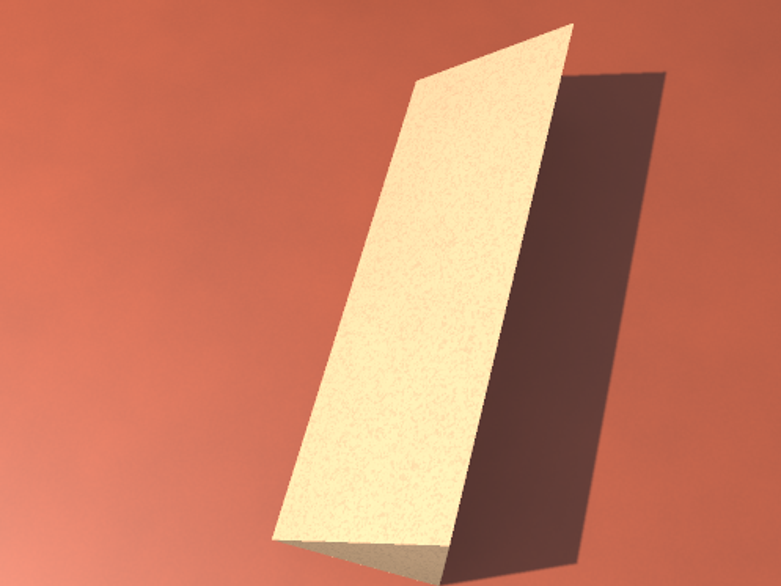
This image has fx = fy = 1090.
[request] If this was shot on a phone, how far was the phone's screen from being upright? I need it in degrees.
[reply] Approximately 63°
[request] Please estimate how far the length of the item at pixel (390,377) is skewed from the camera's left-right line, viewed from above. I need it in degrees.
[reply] Approximately 75°
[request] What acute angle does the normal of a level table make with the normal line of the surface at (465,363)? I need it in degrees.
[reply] Approximately 43°
